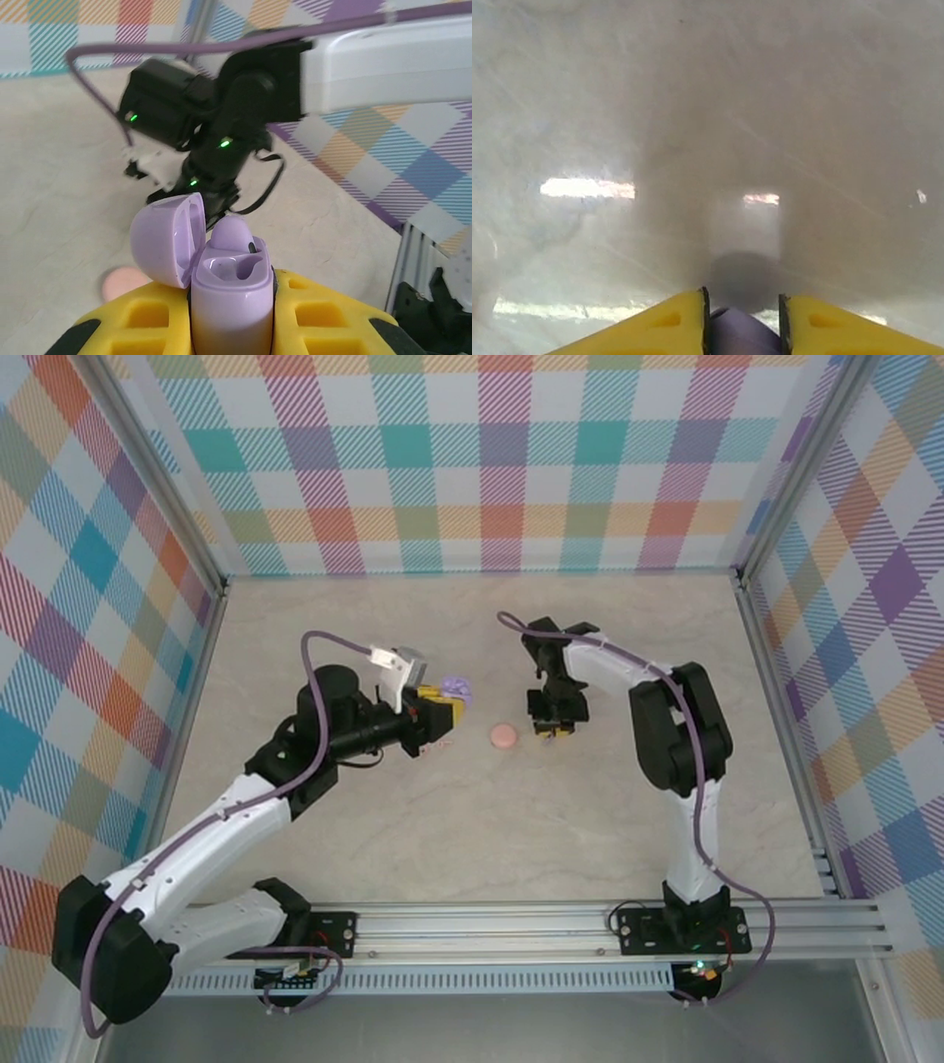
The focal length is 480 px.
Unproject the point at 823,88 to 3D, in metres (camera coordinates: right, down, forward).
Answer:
(0.018, -0.014, 0.073)

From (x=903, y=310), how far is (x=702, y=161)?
0.172ft

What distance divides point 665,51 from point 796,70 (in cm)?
2.0

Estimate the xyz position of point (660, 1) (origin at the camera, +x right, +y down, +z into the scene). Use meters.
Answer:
(-0.007, -0.026, 0.069)

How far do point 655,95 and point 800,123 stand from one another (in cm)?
2.4

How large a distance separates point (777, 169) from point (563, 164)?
38mm

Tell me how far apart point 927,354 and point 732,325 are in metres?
0.03

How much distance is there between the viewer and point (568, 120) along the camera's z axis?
0.268 ft

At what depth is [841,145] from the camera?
0.08 meters

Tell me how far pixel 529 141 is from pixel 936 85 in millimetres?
68

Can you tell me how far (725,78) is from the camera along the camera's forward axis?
7.4cm

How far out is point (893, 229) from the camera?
0.283 ft

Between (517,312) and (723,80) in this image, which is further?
(517,312)

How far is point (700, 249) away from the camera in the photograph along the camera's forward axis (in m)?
0.09

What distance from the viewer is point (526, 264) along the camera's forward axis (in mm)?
100

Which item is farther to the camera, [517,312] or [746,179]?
[517,312]

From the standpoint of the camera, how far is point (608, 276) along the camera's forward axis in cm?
10.0

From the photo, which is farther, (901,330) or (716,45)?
(901,330)

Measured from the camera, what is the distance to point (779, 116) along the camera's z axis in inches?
3.02

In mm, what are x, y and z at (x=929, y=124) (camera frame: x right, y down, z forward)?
(36, -9, 75)

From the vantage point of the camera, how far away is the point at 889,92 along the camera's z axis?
0.238ft
